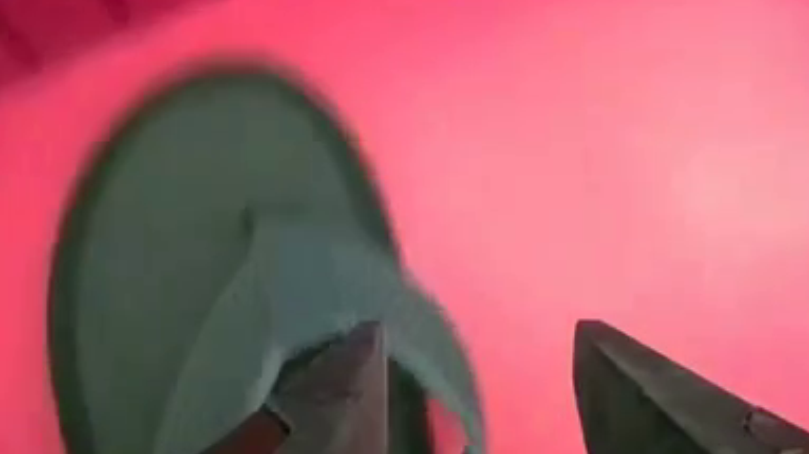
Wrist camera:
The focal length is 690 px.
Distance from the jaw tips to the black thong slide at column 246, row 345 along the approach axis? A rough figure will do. approximately 5 centimeters
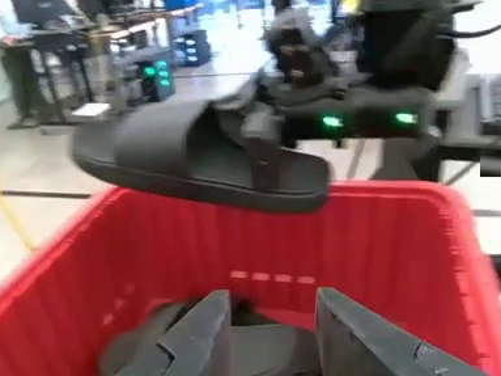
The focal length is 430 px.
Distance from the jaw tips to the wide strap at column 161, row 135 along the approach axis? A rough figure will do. approximately 26 centimeters
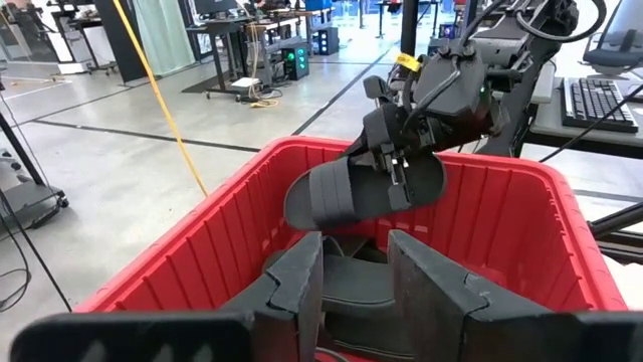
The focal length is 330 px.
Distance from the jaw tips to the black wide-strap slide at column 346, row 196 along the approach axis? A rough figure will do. approximately 31 centimeters
